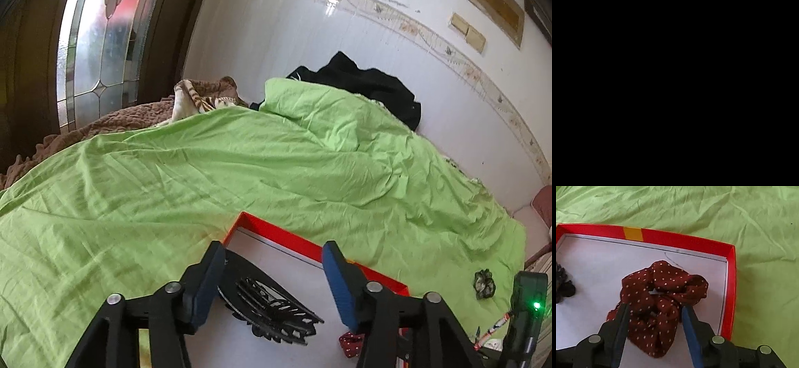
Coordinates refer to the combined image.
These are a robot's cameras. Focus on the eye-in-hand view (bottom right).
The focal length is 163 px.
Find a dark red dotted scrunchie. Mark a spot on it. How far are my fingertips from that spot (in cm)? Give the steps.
Where the fingertips would meet: pixel (656, 310), depth ≈ 12.9 cm
Dark red dotted scrunchie: pixel (661, 303), depth ≈ 14.0 cm
Ahead = object depth - fingertip depth = 14.0 - 12.9 = 1.1 cm
Right of the fingertips ≈ 0.4 cm
Down from the fingertips ≈ -0.3 cm
Straight-line distance = √(ahead² + right² + down²) = √(1.1² + 0.4² + (-0.3)²) = 1.2 cm
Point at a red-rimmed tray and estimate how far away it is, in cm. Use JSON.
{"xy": [679, 238], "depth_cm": 18.5}
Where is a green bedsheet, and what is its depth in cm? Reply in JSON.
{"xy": [711, 189], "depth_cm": 26.2}
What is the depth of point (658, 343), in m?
0.123
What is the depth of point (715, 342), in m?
0.069
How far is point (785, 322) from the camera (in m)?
0.130
